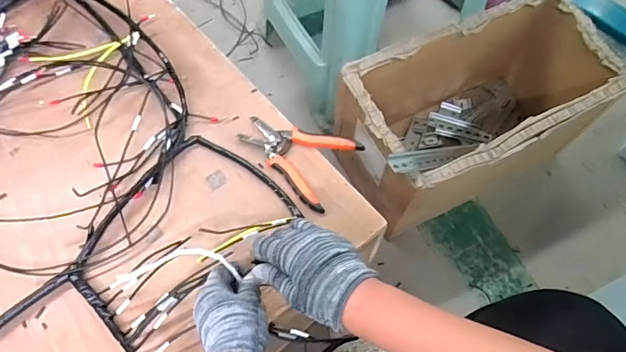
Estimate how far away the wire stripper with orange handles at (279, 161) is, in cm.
62.2
